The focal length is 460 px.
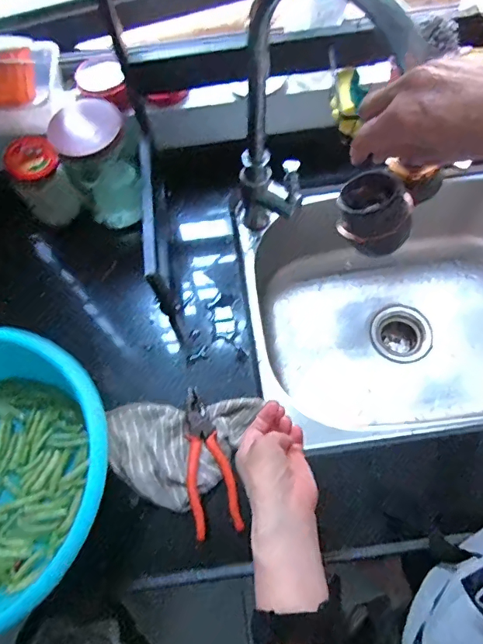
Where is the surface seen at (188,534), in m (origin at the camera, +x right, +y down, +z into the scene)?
(-0.066, 0.265, 0.568)

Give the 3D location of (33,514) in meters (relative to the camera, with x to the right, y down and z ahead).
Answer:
(-0.244, 0.226, 0.538)

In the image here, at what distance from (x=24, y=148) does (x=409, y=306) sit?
69.1cm

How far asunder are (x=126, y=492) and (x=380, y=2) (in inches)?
22.06

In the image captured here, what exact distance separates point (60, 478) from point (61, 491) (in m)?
0.015

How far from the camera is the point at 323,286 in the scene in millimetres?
885

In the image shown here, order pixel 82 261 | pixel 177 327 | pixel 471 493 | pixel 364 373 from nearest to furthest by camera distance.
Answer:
pixel 471 493
pixel 177 327
pixel 82 261
pixel 364 373

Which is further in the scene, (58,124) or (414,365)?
(414,365)

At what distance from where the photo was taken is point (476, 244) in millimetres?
861

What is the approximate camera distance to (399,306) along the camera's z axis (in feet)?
2.839

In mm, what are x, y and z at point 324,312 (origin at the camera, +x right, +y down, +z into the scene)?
(158, -18, 867)

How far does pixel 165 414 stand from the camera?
586 millimetres

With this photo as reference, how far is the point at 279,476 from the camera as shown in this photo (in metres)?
0.394

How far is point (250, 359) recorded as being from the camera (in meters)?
0.636

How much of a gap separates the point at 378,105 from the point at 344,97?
0.286 metres

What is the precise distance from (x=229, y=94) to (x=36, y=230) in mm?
356

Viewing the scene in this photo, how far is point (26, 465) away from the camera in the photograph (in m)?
0.560

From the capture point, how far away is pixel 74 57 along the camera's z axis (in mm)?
670

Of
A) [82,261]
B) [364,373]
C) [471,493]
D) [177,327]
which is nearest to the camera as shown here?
[471,493]

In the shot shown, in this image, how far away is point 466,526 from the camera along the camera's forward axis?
0.534m

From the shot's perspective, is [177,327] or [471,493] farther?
[177,327]

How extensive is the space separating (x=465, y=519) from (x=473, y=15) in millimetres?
591

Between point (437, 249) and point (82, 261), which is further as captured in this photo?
point (437, 249)
